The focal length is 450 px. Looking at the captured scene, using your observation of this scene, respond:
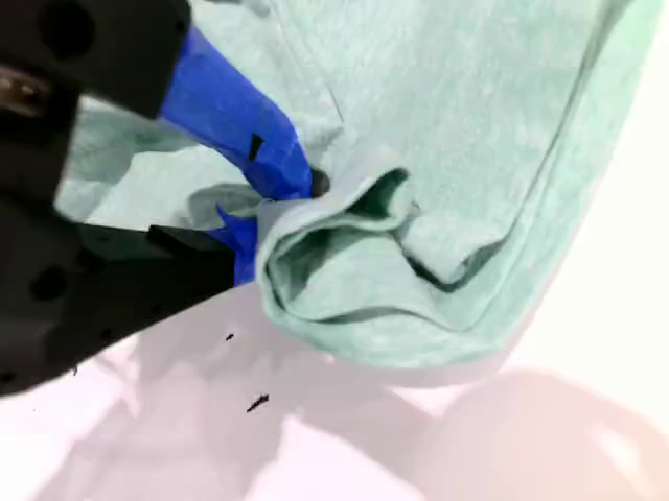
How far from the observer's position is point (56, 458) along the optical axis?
0.19 metres

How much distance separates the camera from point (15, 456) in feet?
0.65

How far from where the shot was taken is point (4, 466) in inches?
7.83

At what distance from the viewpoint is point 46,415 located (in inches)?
7.60

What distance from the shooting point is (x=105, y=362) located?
18.5cm

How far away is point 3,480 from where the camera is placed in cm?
19.8

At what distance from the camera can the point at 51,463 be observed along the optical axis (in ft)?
0.62
